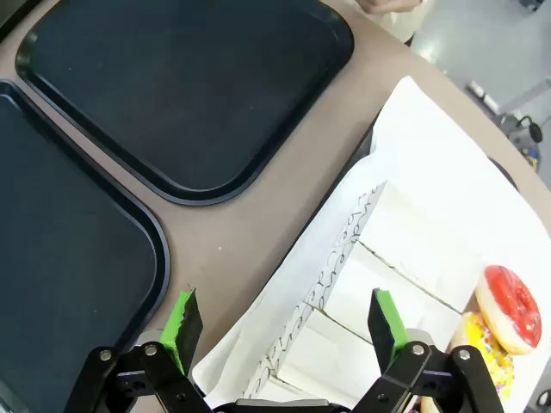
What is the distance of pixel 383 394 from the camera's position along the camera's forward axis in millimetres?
75

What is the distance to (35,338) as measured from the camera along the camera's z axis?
218mm

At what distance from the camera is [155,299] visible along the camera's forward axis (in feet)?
0.760

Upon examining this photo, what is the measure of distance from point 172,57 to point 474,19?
1.697m

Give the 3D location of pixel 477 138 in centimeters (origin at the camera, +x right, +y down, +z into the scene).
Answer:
(20.9, -7.8, 26.4)

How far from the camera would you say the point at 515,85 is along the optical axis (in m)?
1.074

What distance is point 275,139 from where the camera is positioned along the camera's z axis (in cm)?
25.3

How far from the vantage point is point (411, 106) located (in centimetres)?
23.5

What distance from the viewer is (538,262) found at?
0.207 metres

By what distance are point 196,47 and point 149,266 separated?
210mm

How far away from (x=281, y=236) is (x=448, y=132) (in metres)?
0.167

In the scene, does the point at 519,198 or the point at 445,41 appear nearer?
the point at 519,198

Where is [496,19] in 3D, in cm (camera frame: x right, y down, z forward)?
(125.7, -109.9, 115.7)

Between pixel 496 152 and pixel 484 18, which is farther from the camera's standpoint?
pixel 484 18

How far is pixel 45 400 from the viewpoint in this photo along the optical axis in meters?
0.205

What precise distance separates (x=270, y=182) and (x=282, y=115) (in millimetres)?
59

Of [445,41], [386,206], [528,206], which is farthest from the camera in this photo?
[445,41]

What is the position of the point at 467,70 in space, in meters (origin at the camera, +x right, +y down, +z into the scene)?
(0.875, -0.650, 1.095)

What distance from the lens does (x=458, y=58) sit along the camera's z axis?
110.4 cm

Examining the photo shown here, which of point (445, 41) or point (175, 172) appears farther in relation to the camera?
point (445, 41)

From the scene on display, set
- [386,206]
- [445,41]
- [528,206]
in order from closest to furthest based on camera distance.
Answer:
[386,206], [528,206], [445,41]

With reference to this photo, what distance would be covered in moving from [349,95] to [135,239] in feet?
0.737

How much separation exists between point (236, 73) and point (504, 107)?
4.501 ft
